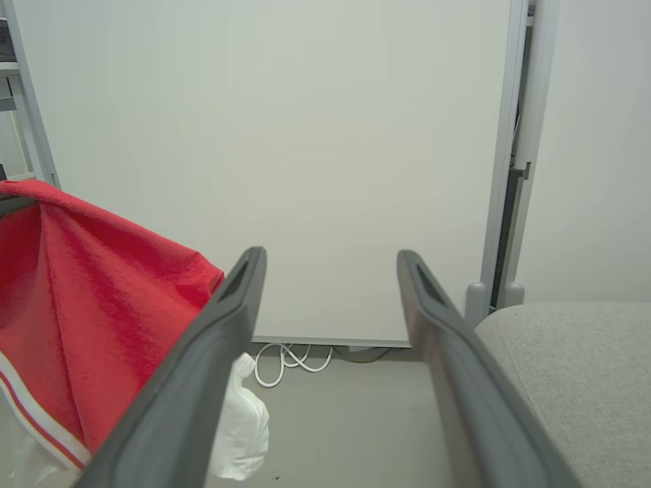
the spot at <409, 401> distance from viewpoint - 73.6cm
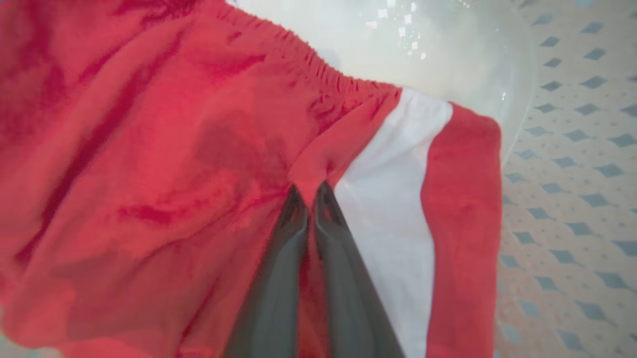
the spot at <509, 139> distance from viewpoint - 11.9cm
